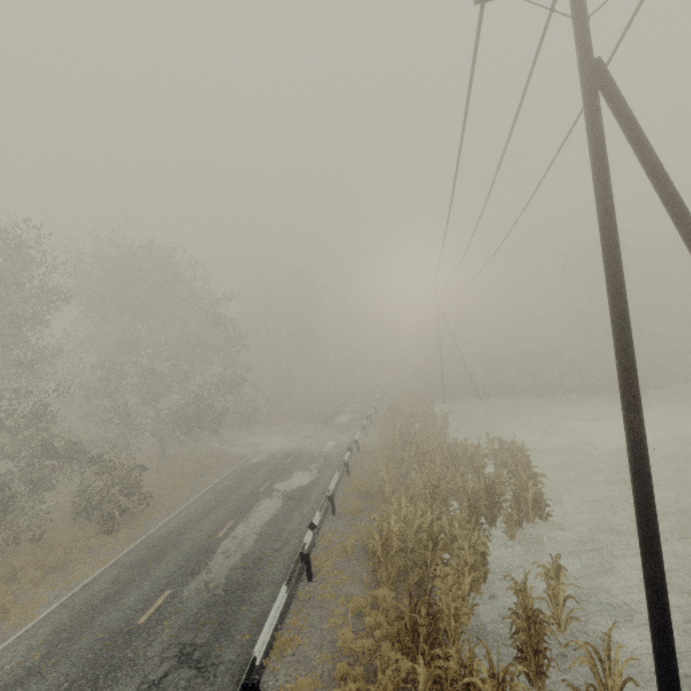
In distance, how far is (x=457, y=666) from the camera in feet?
26.2

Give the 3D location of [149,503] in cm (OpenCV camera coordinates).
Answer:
(-1012, 809, 2224)

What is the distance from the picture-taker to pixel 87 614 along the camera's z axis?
12427 millimetres

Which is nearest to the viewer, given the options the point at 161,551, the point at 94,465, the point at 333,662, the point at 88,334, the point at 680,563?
the point at 333,662

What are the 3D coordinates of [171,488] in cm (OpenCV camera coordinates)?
(-1013, 830, 2514)

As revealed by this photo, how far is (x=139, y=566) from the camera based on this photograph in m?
15.1

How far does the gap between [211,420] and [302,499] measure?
13506 millimetres

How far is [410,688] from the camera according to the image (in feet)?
28.8

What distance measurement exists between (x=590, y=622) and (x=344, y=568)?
6704 mm

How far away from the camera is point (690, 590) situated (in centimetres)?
1126

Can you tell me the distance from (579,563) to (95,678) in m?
13.0

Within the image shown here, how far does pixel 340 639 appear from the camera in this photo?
34.2 feet

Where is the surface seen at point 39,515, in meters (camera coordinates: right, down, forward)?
(-12.67, 7.00, 17.89)

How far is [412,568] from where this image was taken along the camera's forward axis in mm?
13244

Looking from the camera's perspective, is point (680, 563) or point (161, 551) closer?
point (680, 563)

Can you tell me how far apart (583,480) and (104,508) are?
21625 millimetres

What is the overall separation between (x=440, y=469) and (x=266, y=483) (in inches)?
382

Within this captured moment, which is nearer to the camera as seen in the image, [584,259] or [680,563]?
[680,563]

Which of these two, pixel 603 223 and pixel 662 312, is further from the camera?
pixel 662 312

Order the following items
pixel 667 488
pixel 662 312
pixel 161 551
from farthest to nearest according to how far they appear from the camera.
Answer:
pixel 662 312 → pixel 667 488 → pixel 161 551
